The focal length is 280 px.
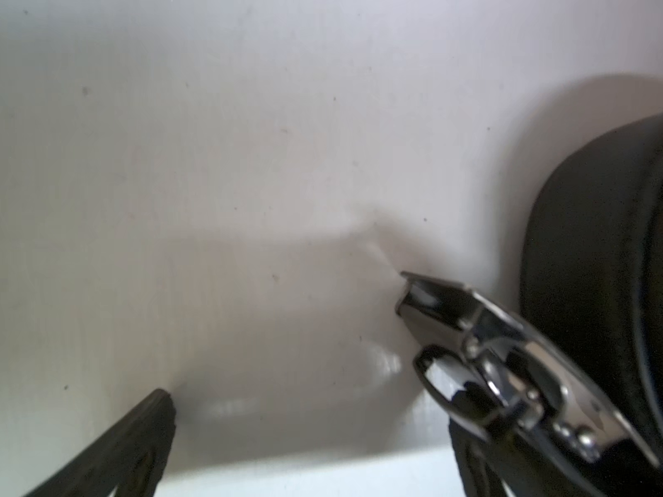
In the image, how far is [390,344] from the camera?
0.107 m

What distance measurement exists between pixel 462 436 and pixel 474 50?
0.119 m

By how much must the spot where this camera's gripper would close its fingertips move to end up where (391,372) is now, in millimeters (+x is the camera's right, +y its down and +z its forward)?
(30, -5, 13)

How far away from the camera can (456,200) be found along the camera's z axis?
10.2 centimetres

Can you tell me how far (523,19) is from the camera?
10.1cm

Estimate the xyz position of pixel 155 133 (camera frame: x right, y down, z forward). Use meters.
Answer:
(-0.056, -0.034, 0.084)

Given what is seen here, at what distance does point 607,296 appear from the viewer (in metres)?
0.081

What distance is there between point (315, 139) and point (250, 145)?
0.022 m

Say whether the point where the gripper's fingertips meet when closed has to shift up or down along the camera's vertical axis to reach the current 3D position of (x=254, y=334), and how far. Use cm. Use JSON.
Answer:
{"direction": "up", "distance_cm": 2.1}

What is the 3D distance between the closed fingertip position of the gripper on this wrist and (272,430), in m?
0.021

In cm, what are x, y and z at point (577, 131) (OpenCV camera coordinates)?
(8.9, -4.0, 10.8)

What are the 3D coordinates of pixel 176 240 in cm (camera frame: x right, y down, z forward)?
(-5.2, -0.3, 8.9)

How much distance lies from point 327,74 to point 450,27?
0.044 metres

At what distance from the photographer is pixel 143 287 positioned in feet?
0.292

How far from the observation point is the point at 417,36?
0.094m

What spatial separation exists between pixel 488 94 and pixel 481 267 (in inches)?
2.25

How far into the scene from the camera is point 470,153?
101mm

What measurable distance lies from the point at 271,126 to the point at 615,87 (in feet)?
0.415

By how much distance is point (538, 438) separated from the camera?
7.3 centimetres

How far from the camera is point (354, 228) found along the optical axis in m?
0.098

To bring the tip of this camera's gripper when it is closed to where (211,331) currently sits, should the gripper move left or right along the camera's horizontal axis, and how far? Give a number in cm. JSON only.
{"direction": "left", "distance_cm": 3.5}

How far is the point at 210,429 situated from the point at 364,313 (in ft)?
0.223
